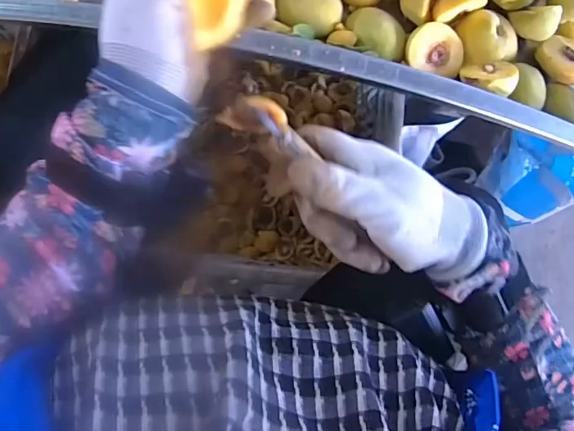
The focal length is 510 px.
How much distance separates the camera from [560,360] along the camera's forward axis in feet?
1.090

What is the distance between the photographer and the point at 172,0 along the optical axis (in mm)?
243

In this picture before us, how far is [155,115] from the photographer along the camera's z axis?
268 millimetres

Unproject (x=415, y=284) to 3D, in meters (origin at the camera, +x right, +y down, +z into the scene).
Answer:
(0.094, 0.049, 0.356)

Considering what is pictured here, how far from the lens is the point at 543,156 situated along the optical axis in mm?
741

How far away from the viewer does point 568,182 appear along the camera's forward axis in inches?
25.82

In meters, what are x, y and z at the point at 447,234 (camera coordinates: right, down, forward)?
(0.099, 0.011, 0.297)

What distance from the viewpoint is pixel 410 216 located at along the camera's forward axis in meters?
0.287

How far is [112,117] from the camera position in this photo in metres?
0.256

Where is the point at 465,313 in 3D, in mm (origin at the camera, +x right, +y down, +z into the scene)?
(128, 67, 338)

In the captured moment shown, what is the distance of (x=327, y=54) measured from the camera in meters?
0.400

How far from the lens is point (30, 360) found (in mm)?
250
